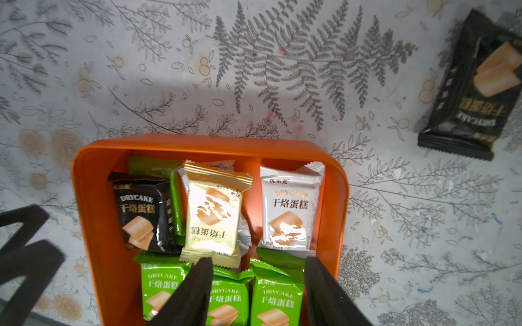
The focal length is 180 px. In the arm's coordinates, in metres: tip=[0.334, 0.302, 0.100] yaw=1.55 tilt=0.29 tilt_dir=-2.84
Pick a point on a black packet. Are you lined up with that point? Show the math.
Black packet: at (142, 193)
Spot straight below the gripper: (266, 211)
Error right in the image ≈ -0.101 m
Error up in the image ≈ 0.016 m
Image right, in the arm's axes = (cos(yaw), sin(yaw)) = (cos(1.55), sin(1.55)) = (0.021, 1.000)
Image up, in the arm's axes = (-sin(yaw), cos(yaw)) = (-1.000, 0.021)
Move = error right * image right + error up * image up = -0.101 * (0.021, 1.000) + 0.016 * (-1.000, 0.021) = (-0.018, -0.101) m
Target = tip + move = (0.334, 0.302) + (-0.018, -0.101) = (0.316, 0.201) m
Distance to move = sqrt((-0.018)^2 + (-0.101)^2) = 0.103 m
Lined up (within 0.02 m)? 0.103 >= 0.02, so no
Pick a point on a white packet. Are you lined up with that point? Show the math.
White packet: at (291, 188)
Spot straight below the gripper: (266, 211)
Error right in the image ≈ 0.021 m
Error up in the image ≈ 0.020 m
Image right, in the arm's axes = (cos(yaw), sin(yaw)) = (cos(1.55), sin(1.55)) = (0.021, 1.000)
Image up, in the arm's axes = (-sin(yaw), cos(yaw)) = (-1.000, 0.021)
Move = error right * image right + error up * image up = 0.021 * (0.021, 1.000) + 0.020 * (-1.000, 0.021) = (-0.020, 0.021) m
Target = tip + move = (0.334, 0.302) + (-0.020, 0.021) = (0.314, 0.323) m
Distance to move = sqrt((-0.020)^2 + 0.021^2) = 0.029 m
Lined up (within 0.02 m)? 0.029 >= 0.02, so no
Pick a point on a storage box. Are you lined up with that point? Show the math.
Storage box: at (102, 157)
Spot straight below the gripper: (266, 211)
Error right in the image ≈ -0.125 m
Error up in the image ≈ 0.043 m
Image right, in the arm's axes = (cos(yaw), sin(yaw)) = (cos(1.55), sin(1.55)) = (0.021, 1.000)
Image up, in the arm's axes = (-sin(yaw), cos(yaw)) = (-1.000, 0.021)
Move = error right * image right + error up * image up = -0.125 * (0.021, 1.000) + 0.043 * (-1.000, 0.021) = (-0.046, -0.124) m
Target = tip + move = (0.334, 0.302) + (-0.046, -0.124) = (0.288, 0.178) m
Distance to move = sqrt((-0.046)^2 + (-0.124)^2) = 0.132 m
Lined up (within 0.02 m)? 0.132 >= 0.02, so no
